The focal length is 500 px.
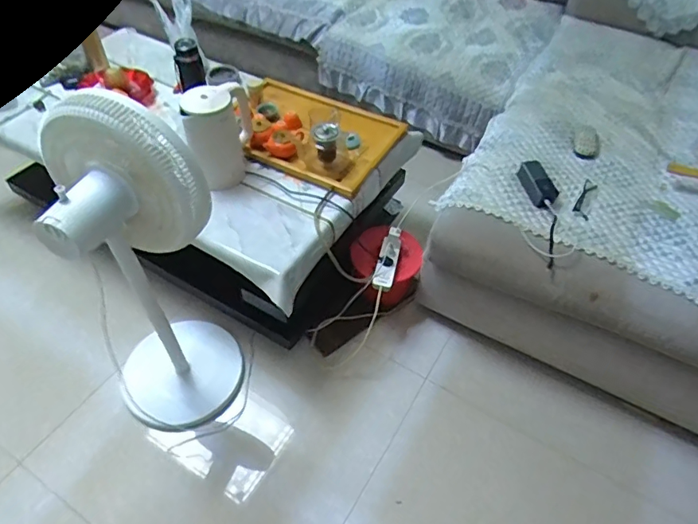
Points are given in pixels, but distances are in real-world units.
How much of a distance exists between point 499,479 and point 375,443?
1.128 ft

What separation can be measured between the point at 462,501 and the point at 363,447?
289 mm

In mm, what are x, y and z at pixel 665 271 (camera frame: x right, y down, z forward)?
(765, 24, 1207)

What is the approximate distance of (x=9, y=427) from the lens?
134.6cm

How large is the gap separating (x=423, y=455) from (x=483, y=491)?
0.580ft

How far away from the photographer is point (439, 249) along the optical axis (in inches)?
53.01

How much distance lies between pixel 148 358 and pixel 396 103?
1367 millimetres

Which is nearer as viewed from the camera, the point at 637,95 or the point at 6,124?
the point at 6,124

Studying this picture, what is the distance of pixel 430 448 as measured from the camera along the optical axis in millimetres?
1398

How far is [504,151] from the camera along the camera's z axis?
147.2 centimetres

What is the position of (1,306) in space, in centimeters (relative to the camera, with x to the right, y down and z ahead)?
(-112.9, 14.4, 162.8)

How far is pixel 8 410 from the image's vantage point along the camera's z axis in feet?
4.53

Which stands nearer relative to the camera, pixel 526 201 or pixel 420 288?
pixel 526 201

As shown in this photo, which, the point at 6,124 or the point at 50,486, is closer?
the point at 50,486

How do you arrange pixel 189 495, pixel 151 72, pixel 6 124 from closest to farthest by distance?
pixel 189 495, pixel 6 124, pixel 151 72

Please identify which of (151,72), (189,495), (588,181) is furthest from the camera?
(151,72)

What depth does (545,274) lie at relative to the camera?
1267 mm

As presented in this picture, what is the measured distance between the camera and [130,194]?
91.0 centimetres

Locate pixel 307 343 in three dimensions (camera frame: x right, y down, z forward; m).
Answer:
(-0.128, 0.251, 1.541)

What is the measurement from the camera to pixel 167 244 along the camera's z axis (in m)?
1.02

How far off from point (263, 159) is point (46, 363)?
0.88 m

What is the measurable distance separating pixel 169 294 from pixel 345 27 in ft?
4.19

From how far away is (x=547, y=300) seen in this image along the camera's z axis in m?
1.28
